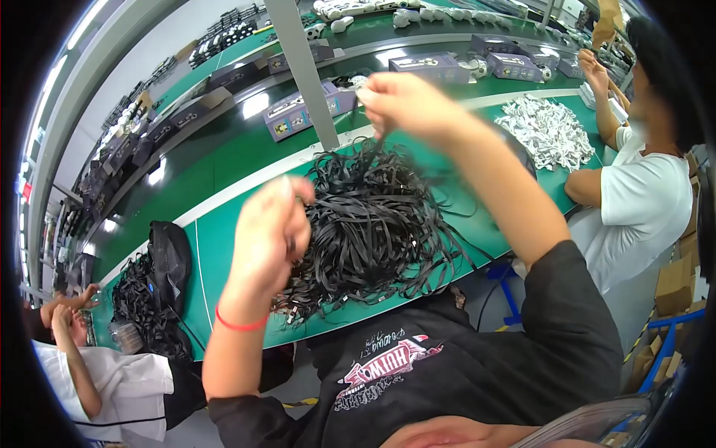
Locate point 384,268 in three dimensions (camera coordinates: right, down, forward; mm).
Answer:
(33, 71, 377)

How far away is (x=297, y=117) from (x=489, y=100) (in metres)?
0.51

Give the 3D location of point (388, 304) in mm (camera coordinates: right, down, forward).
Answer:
(42, 135, 379)

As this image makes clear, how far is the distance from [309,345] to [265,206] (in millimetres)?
511

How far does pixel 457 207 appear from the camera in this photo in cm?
42.6

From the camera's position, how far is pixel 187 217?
473 millimetres

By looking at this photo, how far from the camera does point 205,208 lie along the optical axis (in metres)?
0.47

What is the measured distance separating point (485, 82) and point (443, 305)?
695 millimetres

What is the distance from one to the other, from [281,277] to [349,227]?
0.17 m

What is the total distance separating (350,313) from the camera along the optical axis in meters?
0.38

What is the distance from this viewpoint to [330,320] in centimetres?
37.7

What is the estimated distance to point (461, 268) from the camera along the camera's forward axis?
1.278 ft

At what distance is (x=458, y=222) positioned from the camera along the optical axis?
0.41 meters

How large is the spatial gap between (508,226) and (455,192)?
0.18 metres

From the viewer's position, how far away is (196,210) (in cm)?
47.6

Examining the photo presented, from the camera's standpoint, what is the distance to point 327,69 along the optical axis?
1.01 meters

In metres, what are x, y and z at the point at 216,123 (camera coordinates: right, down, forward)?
(-0.516, -0.358, 0.617)
